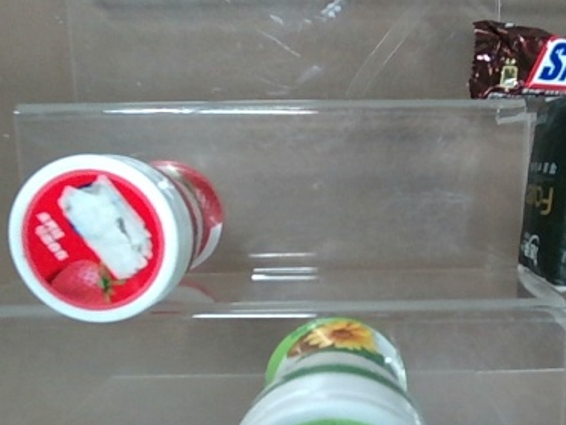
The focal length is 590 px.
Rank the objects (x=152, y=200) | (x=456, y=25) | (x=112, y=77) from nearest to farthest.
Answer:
(x=152, y=200) → (x=456, y=25) → (x=112, y=77)

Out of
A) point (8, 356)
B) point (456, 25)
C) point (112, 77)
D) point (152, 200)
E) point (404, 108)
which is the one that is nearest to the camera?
point (152, 200)

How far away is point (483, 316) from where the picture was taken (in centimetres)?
21.6

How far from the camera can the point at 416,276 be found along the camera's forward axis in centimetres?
34.6

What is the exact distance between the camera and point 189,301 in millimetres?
229

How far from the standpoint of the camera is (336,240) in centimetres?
35.1

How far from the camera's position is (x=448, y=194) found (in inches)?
12.97

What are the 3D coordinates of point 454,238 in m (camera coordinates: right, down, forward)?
(0.102, 0.015, 0.340)

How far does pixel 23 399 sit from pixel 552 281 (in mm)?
209

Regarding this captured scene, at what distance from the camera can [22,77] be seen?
374 millimetres

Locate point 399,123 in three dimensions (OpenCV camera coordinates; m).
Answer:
(0.064, -0.048, 0.321)

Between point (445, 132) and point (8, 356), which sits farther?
point (445, 132)

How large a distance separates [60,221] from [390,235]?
0.20 meters

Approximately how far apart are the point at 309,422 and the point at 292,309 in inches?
3.75

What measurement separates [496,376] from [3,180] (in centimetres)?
30.8

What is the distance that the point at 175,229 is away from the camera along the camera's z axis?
0.20 metres

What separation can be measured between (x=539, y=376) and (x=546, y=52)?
0.17 meters

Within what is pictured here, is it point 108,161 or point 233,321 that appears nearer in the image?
point 108,161

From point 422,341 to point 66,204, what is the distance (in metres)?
0.13

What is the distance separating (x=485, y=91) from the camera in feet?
1.02

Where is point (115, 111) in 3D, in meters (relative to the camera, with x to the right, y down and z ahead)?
(-0.074, -0.045, 0.281)

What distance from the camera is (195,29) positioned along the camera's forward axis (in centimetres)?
36.2

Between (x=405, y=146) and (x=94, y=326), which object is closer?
(x=94, y=326)
